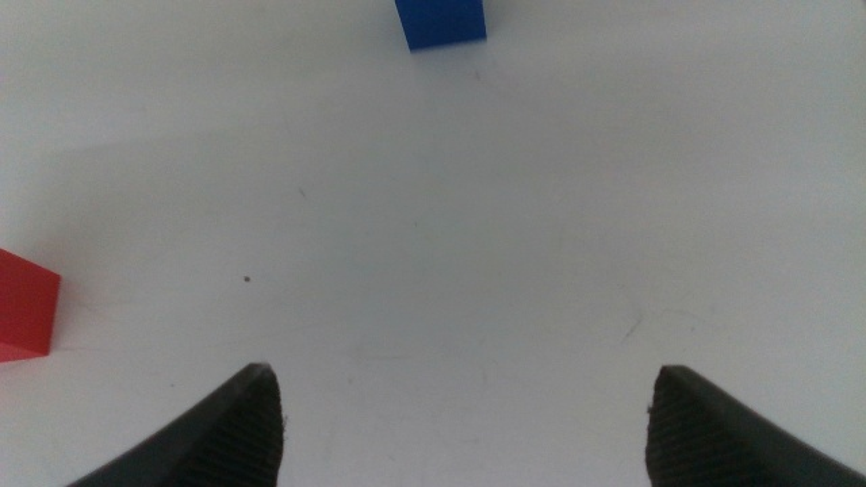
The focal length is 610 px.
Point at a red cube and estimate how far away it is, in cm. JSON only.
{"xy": [29, 282], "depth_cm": 35.4}
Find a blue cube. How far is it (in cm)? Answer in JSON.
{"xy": [443, 22], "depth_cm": 38.5}
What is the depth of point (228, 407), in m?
0.095
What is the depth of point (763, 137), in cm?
33.4
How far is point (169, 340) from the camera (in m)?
0.351
